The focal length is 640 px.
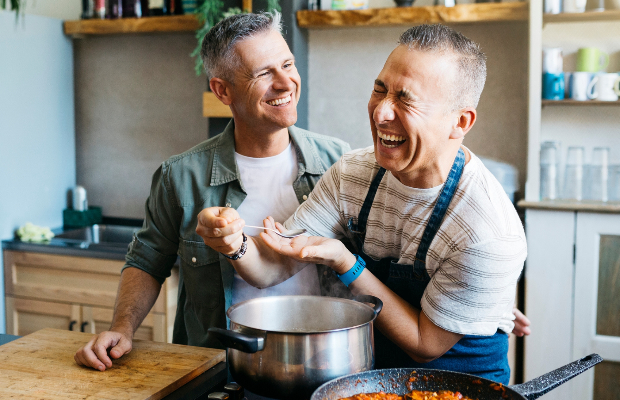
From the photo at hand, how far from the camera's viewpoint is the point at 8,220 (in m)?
3.41

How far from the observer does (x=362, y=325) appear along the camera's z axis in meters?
1.08

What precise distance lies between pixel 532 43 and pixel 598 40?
0.41 m

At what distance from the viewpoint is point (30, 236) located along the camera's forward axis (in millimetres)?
3378

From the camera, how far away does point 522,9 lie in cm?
288

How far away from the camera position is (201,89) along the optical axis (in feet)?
12.1

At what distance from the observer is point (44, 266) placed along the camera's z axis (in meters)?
3.31

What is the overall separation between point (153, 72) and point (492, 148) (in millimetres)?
1991

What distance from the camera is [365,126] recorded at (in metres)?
3.42

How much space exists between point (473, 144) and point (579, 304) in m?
0.94

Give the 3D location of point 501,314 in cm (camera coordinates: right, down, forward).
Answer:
(40, 24, 132)

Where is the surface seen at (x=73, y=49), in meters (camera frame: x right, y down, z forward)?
(-1.42, -0.91, 3.93)

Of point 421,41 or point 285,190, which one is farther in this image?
point 285,190

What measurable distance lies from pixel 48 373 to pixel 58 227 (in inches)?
101

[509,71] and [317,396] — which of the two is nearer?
[317,396]

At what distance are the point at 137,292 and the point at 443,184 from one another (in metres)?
0.92

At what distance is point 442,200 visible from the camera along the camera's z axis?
134 cm

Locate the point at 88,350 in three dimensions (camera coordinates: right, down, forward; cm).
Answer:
(-49, 33, 141)

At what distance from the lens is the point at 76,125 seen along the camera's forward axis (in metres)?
4.01

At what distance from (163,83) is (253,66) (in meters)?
2.16

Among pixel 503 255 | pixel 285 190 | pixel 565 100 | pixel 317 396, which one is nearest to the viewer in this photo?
pixel 317 396

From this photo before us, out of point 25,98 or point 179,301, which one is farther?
point 25,98

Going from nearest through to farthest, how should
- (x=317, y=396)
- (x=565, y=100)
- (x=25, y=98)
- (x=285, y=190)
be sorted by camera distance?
(x=317, y=396) < (x=285, y=190) < (x=565, y=100) < (x=25, y=98)
